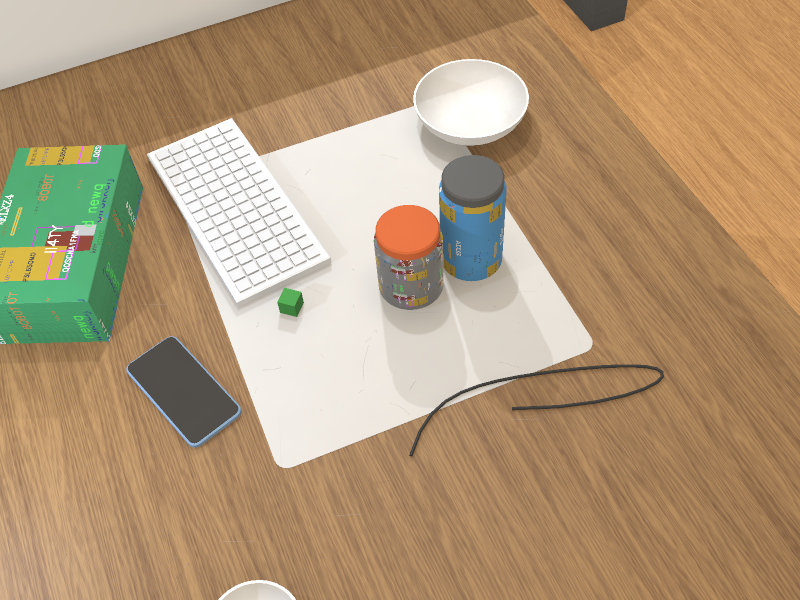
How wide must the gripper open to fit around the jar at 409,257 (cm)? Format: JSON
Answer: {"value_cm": 7.6}
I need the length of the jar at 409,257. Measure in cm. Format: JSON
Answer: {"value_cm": 12.6}
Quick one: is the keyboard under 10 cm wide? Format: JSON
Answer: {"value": false}
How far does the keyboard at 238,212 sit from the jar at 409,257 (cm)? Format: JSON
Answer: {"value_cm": 28.6}
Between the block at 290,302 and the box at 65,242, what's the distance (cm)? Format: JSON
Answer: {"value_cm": 27.7}
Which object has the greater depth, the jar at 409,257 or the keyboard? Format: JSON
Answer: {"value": "keyboard"}
